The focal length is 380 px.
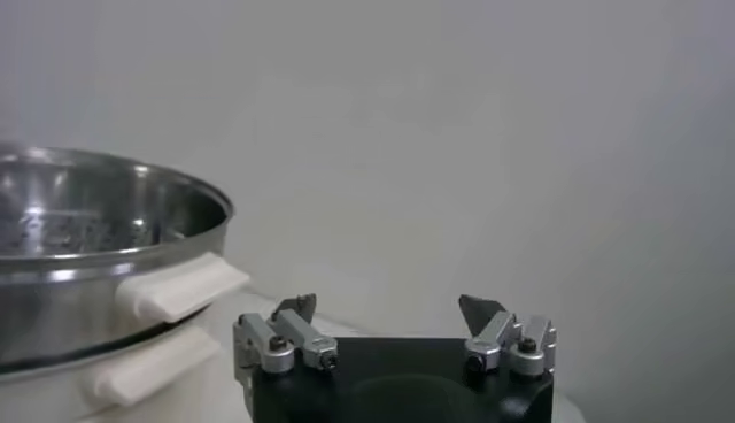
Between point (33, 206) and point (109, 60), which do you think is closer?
point (33, 206)

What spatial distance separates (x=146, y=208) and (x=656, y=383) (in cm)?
67.6

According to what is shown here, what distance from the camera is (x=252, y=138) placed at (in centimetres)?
63.5

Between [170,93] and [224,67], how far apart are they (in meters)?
0.127

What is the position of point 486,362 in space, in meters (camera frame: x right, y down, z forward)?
(0.045, 0.058, 0.146)

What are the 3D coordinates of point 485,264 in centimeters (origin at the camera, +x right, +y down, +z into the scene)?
(16.6, 7.6, 54.9)

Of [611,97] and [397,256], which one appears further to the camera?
[397,256]

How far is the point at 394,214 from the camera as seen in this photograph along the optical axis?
0.580 meters

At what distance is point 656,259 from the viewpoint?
0.475m

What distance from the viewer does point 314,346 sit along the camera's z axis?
14.7 cm

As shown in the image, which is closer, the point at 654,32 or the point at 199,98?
the point at 654,32

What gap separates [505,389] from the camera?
13.6 centimetres

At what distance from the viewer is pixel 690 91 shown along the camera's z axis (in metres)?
0.430

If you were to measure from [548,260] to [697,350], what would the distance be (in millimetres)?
212

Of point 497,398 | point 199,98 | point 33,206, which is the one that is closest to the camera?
point 497,398

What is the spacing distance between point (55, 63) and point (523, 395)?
989 mm

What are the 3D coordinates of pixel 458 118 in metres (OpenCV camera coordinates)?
(0.121, -0.130, 0.521)

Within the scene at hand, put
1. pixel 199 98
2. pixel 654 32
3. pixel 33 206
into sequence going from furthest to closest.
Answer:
pixel 199 98 > pixel 654 32 > pixel 33 206

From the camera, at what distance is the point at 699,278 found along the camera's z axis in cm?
46.4

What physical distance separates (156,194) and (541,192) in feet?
1.536

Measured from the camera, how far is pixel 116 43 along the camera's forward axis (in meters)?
0.689

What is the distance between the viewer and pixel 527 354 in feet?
0.481

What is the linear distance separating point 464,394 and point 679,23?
509 mm
